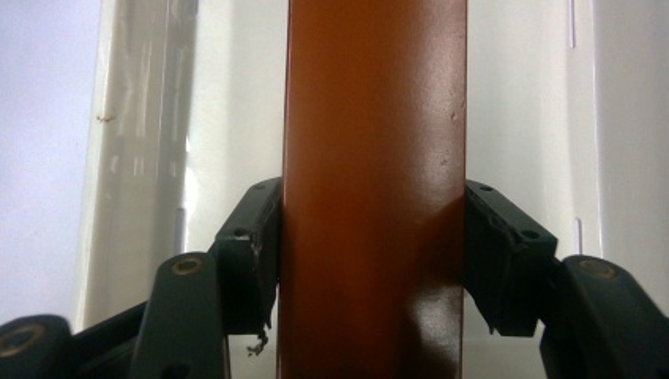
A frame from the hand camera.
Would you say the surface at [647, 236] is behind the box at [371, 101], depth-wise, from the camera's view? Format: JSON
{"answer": true}

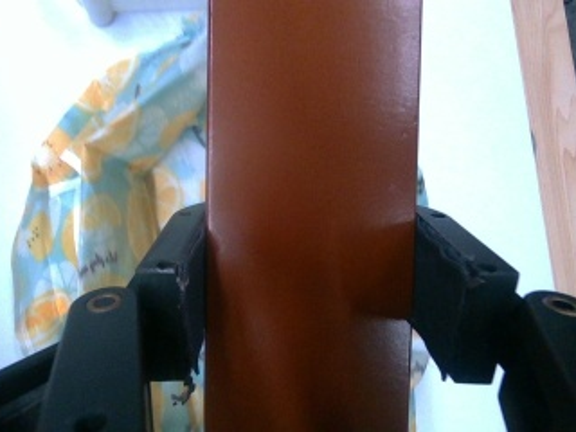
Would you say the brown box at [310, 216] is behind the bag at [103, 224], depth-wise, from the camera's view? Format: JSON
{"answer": false}

